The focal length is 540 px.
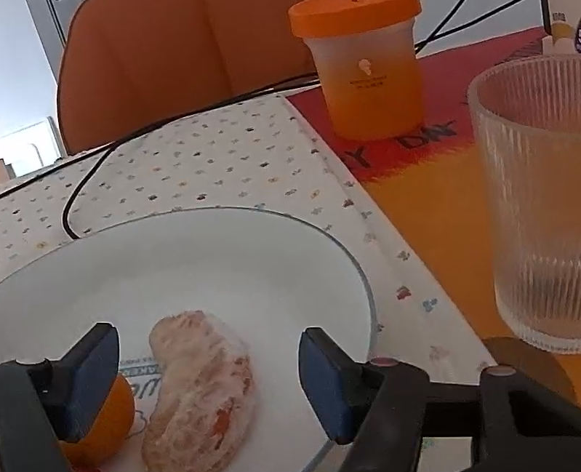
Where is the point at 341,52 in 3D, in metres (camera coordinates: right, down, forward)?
(0.040, -0.133, 0.381)

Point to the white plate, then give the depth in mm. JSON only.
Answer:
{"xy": [336, 278], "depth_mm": 220}

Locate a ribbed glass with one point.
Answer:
(576, 222)

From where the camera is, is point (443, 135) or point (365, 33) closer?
point (365, 33)

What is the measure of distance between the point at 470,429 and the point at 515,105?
0.165 m

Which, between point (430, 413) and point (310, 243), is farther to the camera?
point (310, 243)

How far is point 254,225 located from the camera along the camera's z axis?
0.270 meters

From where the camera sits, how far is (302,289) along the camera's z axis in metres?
0.235

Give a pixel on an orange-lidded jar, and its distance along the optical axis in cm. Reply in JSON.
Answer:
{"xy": [358, 62], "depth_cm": 38.1}

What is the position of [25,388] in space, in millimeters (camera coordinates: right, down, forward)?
(-42, 26, 79)

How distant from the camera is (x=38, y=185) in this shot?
50.1cm

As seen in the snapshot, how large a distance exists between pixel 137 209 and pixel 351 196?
0.545 feet

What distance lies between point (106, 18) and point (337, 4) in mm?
460

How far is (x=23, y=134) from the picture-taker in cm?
162.1

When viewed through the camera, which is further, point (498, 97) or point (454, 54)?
point (454, 54)

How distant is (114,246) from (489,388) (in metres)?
0.240

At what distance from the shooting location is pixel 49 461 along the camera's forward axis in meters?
0.061

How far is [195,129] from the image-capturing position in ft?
1.726

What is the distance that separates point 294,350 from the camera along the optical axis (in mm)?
218

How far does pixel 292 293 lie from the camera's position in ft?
0.785
